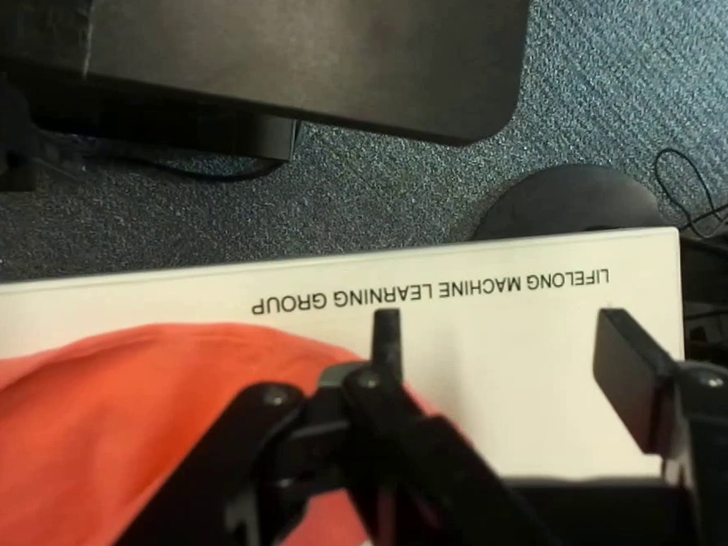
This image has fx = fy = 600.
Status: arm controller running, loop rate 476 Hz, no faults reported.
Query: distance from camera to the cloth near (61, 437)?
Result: That's 22.5 centimetres.
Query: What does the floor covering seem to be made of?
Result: Carpet
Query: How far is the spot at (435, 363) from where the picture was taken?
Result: Roughly 26.0 centimetres.
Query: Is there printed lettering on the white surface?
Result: Yes, there is.
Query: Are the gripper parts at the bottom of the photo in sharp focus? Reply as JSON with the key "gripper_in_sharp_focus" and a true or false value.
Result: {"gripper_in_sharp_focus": false}
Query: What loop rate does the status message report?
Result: 476 Hz
